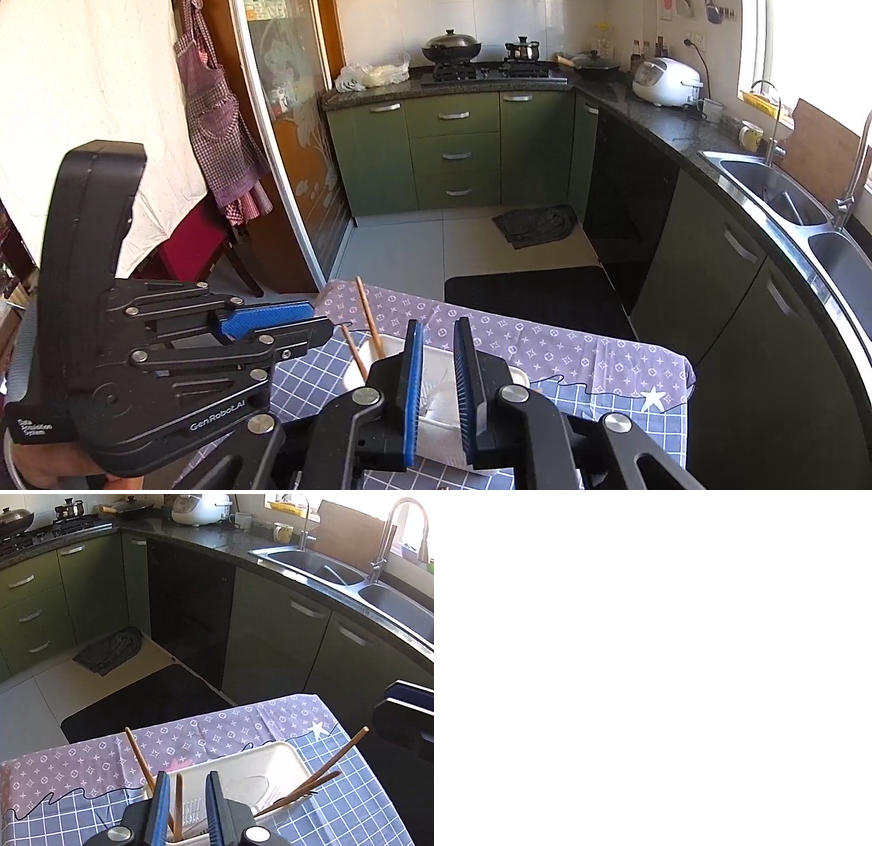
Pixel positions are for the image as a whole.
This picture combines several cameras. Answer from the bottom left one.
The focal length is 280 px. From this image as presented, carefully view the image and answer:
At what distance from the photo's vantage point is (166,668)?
1.658 metres

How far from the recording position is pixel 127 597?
1767 mm

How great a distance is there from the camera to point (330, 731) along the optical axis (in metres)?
0.484

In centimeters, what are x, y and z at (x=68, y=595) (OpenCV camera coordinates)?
(-84.7, -46.5, 144.9)

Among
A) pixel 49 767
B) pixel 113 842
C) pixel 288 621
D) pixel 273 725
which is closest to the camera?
pixel 113 842

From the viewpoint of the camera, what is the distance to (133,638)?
1866 mm

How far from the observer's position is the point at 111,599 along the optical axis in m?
1.694

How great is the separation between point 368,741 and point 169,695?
1.011m

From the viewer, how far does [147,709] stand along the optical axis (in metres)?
1.395

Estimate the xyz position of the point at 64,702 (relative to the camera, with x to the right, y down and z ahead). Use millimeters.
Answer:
(-849, 160, 1398)

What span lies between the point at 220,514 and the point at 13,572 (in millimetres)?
1146

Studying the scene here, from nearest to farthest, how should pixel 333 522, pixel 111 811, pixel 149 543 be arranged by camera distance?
pixel 111 811 → pixel 333 522 → pixel 149 543

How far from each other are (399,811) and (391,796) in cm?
8.1

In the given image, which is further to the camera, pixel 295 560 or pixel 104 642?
pixel 104 642

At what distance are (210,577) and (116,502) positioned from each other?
1.087 m

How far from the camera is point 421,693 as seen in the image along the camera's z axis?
104 mm

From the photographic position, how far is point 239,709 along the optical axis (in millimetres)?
503

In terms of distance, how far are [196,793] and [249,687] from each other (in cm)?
103.1

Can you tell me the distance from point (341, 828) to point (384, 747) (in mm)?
606

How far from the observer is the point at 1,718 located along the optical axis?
1.248m

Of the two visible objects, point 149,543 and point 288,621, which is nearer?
point 288,621

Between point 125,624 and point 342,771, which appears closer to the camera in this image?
point 342,771

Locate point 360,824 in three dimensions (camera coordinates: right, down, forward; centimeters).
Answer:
(22.9, 22.4, 34.4)
